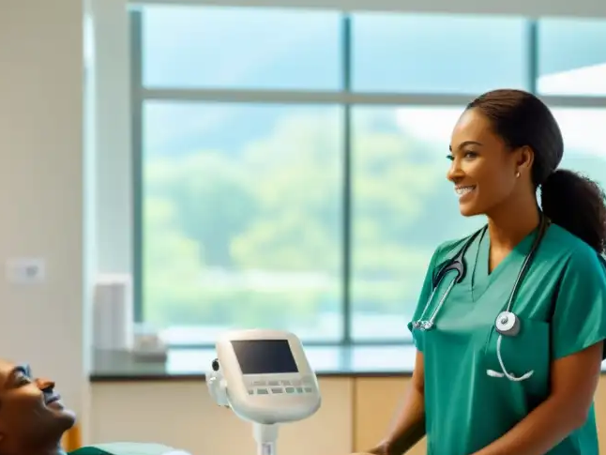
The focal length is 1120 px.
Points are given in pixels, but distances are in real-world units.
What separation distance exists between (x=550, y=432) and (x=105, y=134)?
3.01m

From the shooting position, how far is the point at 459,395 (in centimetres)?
230

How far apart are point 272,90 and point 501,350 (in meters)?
2.92

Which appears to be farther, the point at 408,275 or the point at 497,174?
the point at 408,275

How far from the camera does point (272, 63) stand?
4.95 metres

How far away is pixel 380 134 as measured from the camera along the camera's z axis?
5035 millimetres

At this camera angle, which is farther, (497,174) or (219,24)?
(219,24)

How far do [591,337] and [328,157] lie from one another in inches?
117

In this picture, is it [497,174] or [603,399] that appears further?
[603,399]

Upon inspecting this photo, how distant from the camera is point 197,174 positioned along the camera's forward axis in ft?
16.3

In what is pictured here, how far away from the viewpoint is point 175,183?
497 centimetres

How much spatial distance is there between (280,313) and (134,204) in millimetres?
810

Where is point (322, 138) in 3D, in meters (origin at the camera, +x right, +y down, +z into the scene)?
(0.09, -0.40, 5.00)

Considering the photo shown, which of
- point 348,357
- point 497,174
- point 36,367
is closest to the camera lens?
point 497,174

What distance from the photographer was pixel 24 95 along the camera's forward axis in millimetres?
3674

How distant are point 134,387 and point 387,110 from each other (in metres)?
1.82

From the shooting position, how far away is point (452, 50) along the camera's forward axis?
505 cm

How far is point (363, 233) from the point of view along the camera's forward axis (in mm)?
5064

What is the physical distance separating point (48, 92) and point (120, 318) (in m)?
1.03

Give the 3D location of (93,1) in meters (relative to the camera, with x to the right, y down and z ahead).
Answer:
(-0.87, -0.94, 4.67)

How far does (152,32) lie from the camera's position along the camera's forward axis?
4.88m

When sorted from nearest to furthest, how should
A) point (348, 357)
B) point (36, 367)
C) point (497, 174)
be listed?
point (497, 174), point (36, 367), point (348, 357)

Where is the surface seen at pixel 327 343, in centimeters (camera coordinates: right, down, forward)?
(11, 52, 505)
